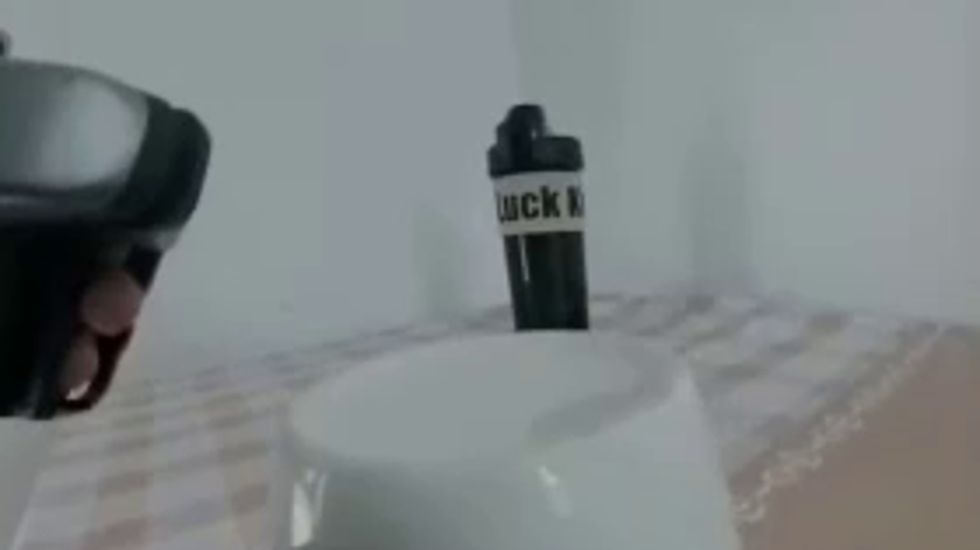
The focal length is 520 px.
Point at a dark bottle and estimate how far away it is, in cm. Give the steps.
Position in the image: (530, 162)
Edges: (500, 218), (584, 216)
Size in pixels = √((584 − 500)² + (218 − 216)²) = 84 px
Actual size ≈ 7.3 cm
Distance from the camera = focal length × actual size / size in pixels = 520 × 7.3 / 84 = 45.2 cm
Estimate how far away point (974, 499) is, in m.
0.159
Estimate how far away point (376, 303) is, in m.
0.697
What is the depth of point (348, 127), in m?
0.650
